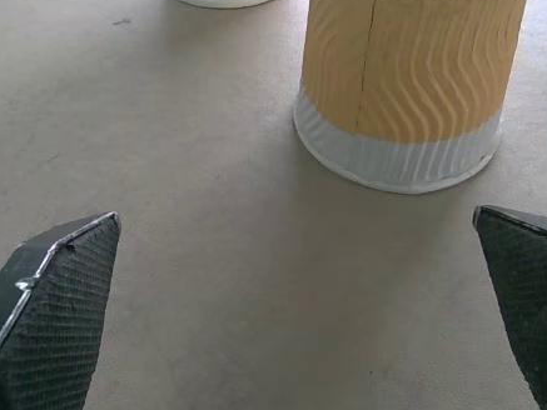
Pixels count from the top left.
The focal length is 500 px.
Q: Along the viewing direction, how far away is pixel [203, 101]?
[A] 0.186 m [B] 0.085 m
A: A
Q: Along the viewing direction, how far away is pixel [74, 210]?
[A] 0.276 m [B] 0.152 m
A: B
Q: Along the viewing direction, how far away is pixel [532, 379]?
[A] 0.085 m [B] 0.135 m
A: A
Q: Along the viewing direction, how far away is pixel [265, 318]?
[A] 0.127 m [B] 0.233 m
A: A
